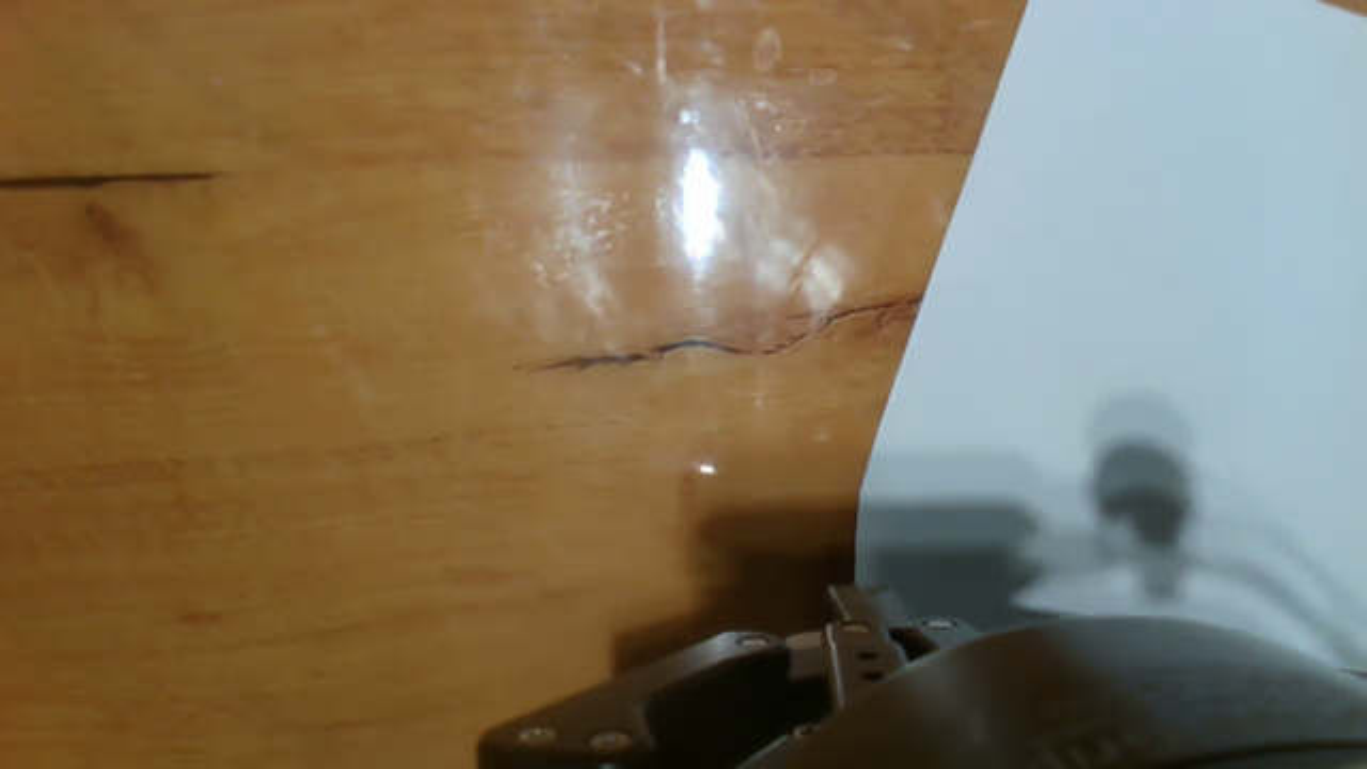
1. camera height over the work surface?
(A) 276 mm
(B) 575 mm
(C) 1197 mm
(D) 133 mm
(A) 276 mm
